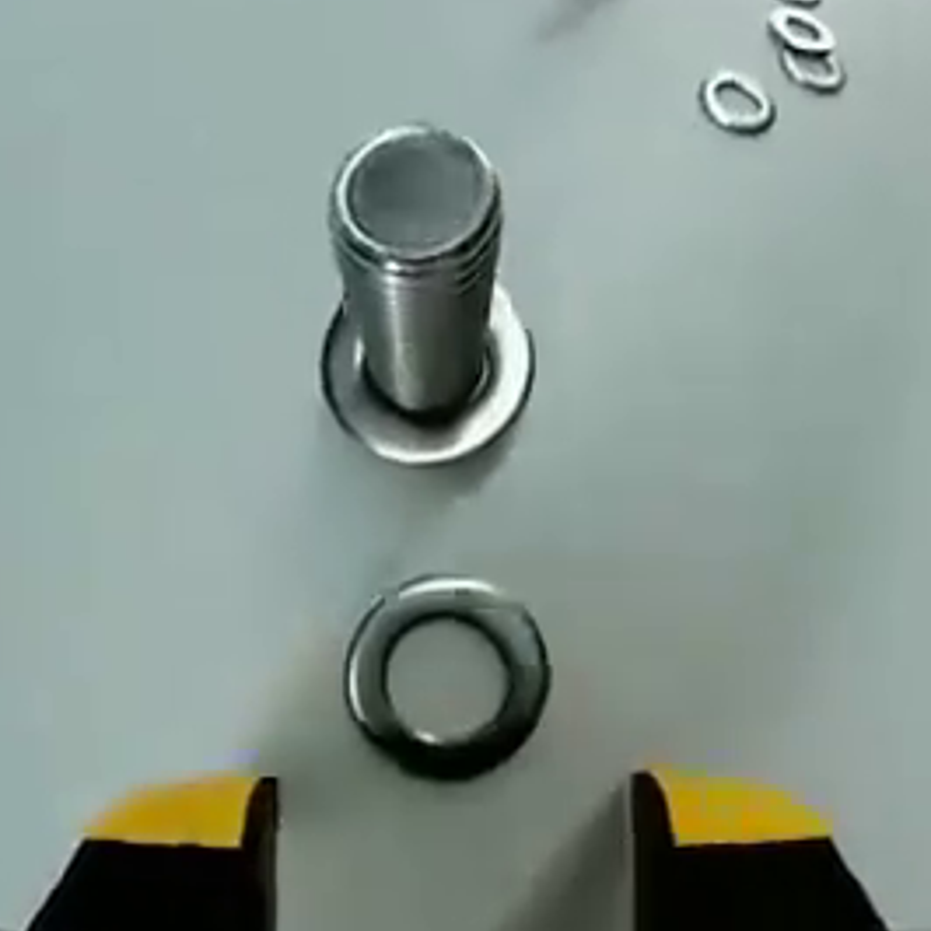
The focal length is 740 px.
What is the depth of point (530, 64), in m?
0.16
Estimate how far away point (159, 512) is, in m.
0.14
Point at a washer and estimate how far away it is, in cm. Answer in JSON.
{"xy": [463, 600], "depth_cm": 13.2}
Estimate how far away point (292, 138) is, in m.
0.15
